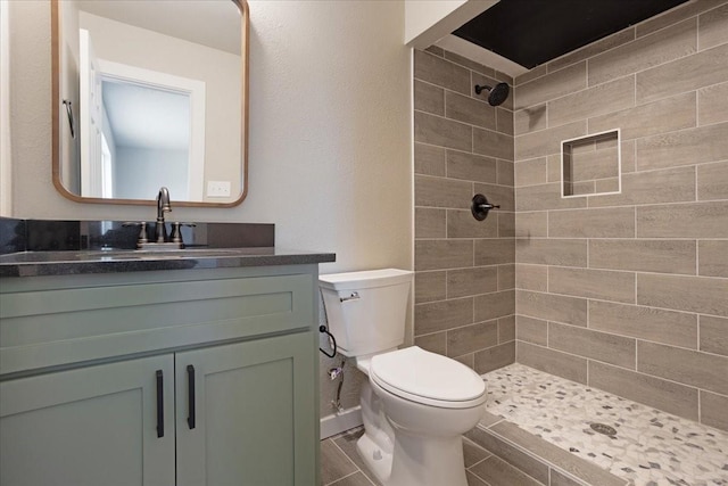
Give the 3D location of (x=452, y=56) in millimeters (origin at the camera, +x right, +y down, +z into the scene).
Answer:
(556, -1176, 2219)

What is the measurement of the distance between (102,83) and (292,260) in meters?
1.02

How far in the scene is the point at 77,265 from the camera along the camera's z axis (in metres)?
0.78

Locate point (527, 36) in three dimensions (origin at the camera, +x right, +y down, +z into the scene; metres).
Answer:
(0.98, -1.23, 2.11)

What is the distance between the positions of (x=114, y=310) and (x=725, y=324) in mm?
2519

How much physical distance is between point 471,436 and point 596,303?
1164 millimetres

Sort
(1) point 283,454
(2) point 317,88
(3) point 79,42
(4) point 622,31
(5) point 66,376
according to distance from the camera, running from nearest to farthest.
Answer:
(5) point 66,376, (1) point 283,454, (3) point 79,42, (2) point 317,88, (4) point 622,31

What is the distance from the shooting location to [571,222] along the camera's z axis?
2.29 m

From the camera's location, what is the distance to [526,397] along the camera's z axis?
2.06 m

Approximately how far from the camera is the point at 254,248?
1481 mm

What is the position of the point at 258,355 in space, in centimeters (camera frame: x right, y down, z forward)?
(-30, 32, 101)

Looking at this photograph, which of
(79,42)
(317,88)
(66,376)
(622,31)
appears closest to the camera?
(66,376)

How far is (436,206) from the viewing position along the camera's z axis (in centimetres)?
216

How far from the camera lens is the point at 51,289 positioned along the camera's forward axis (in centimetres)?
77

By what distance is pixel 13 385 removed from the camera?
2.41 ft

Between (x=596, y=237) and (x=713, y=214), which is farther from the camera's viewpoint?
(x=596, y=237)

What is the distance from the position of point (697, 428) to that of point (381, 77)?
2.41 m

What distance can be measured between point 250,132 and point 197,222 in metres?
0.46

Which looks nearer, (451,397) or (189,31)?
(451,397)

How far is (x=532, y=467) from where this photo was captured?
1506 millimetres

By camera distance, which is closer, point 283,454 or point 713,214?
point 283,454

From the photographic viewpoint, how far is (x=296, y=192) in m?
1.67

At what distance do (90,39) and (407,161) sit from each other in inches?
59.0
